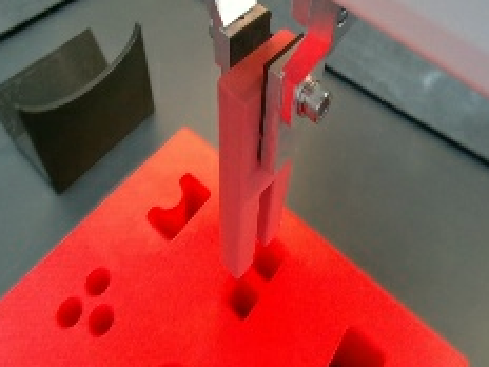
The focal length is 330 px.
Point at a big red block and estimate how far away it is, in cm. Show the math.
Location: (302, 359)
Opposite edges: (3, 299), (395, 299)
Size in pixels = 395 − 3 = 392 px
Physical size ≈ 23.6 cm
Depth = focal length × physical size ÷ size in pixels = 330 × 23.6 ÷ 392 = 19.9 cm
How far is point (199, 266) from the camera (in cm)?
20.9
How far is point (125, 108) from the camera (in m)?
0.325
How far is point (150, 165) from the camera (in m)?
0.251
